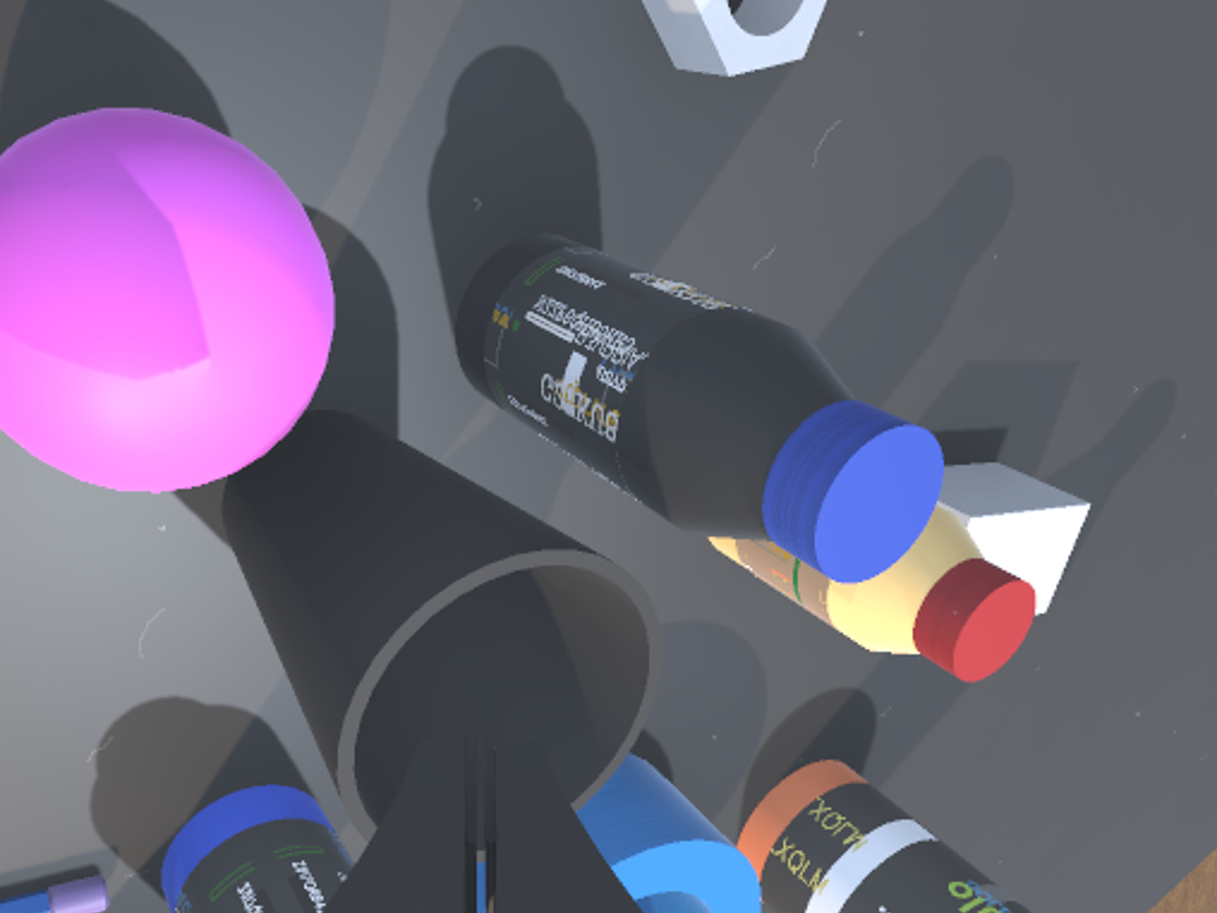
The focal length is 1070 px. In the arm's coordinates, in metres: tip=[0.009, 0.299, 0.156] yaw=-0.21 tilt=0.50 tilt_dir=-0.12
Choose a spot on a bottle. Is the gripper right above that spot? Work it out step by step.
Bottle: pixel (695, 406)
Going straight down, the gripper lands at: (233, 472)
Offset right in the image ≈ 0.079 m
Offset up in the image ≈ 0.010 m
Image right, in the arm's axes = (cos(yaw), sin(yaw)) = (cos(-0.21), sin(-0.21)) = (0.978, -0.208)
Image up, in the arm's axes = (-sin(yaw), cos(yaw)) = (0.208, 0.978)
Move = offset right × image right + offset up × image up = 0.079 × (0.978, -0.208) + 0.010 × (0.208, 0.978) = (0.079, -0.007) m
Target = tip + move = (0.009, 0.299) + (0.079, -0.007) = (0.088, 0.292) m
Distance to move = √(0.079² + (-0.007)²) = 0.079 m
Lined up (within 0.02 m)? 0.079 ≥ 0.02, so no
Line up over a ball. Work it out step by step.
Ball: pixel (137, 300)
Going straight down, the gripper lands at: (233, 472)
Offset right in the image ≈ -0.013 m
Offset up in the image ≈ 0.038 m
Image right, in the arm's axes = (cos(yaw), sin(yaw)) = (cos(-0.21), sin(-0.21)) = (0.978, -0.208)
Image up, in the arm's axes = (-sin(yaw), cos(yaw)) = (0.208, 0.978)
Move = offset right × image right + offset up × image up = -0.013 × (0.978, -0.208) + 0.038 × (0.208, 0.978) = (-0.005, 0.040) m
Target = tip + move = (0.009, 0.299) + (-0.005, 0.040) = (0.004, 0.339) m
Distance to move = √((-0.005)² + 0.040²) = 0.040 m
Lined up already (within 0.02 m)? 0.040 ≥ 0.02, so no
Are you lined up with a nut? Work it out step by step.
Nut: pixel (707, 22)
Going straight down, the gripper lands at: (233, 472)
Offset right in the image ≈ 0.128 m
Offset up in the image ≈ 0.068 m
Image right, in the arm's axes = (cos(yaw), sin(yaw)) = (cos(-0.21), sin(-0.21)) = (0.978, -0.208)
Image up, in the arm's axes = (-sin(yaw), cos(yaw)) = (0.208, 0.978)
Move = offset right × image right + offset up × image up = 0.128 × (0.978, -0.208) + 0.068 × (0.208, 0.978) = (0.139, 0.040) m
Target = tip + move = (0.009, 0.299) + (0.139, 0.040) = (0.148, 0.339) m
Distance to move = √(0.139² + 0.040²) = 0.145 m
Lined up (within 0.02 m)? 0.145 ≥ 0.02, so no
